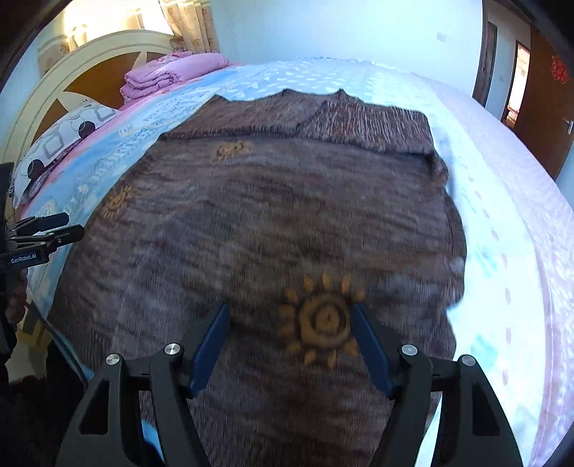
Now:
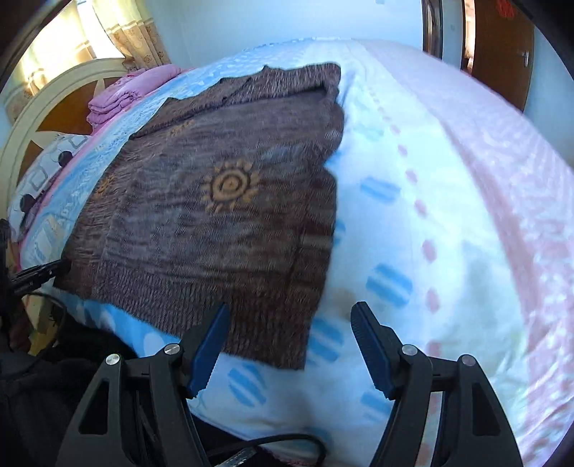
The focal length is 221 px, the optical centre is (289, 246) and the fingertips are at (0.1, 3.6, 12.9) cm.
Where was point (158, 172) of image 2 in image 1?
[200, 233]
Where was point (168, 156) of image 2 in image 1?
[216, 209]
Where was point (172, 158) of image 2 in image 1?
[224, 215]
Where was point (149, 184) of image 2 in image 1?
[184, 250]
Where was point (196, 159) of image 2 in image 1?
[264, 234]
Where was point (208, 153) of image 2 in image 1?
[284, 231]
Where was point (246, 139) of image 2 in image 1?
[345, 225]
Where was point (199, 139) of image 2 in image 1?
[267, 193]
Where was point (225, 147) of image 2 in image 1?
[312, 229]
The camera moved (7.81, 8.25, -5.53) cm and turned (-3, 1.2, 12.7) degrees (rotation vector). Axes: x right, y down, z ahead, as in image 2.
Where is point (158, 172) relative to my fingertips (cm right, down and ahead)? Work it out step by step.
Match in image 1: (200, 233)
Lens distortion: too large to triangulate
Estimated depth: about 21.1 cm
Right of the camera: about -15.1 cm
Down from the camera: about -8.5 cm
From the fingertips = (right, down, depth) - fingertips = (-15.1, -8.5, 21.1) - (0.1, 3.6, 12.9) = (-15.2, -12.1, 8.2) cm
If I closed now, would that point be between the fingertips? no
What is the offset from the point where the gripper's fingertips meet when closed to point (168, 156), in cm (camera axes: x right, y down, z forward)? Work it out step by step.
Match in image 1: (216, 209)
Lens distortion: too large to triangulate
Estimated depth: about 22.4 cm
Right of the camera: about -14.9 cm
Down from the camera: about -11.0 cm
From the fingertips = (right, down, depth) - fingertips = (-14.9, -11.0, 22.4) - (0.1, 3.6, 12.9) = (-15.0, -14.6, 9.5) cm
If I closed now, would that point be between the fingertips? no
